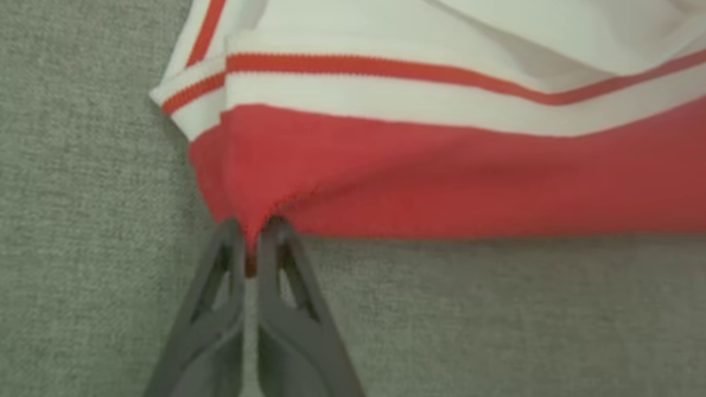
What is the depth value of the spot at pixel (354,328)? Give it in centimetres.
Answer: 12.8
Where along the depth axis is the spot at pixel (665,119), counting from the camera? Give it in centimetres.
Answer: 15.2
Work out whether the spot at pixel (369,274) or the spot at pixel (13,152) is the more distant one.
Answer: spot at pixel (369,274)
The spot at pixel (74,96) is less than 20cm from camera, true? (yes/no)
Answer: Yes
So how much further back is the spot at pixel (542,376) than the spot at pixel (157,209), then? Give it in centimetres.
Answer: 3.1
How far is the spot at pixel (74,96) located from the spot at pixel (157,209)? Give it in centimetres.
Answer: 3.1
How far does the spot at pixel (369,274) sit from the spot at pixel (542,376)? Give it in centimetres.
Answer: 5.1
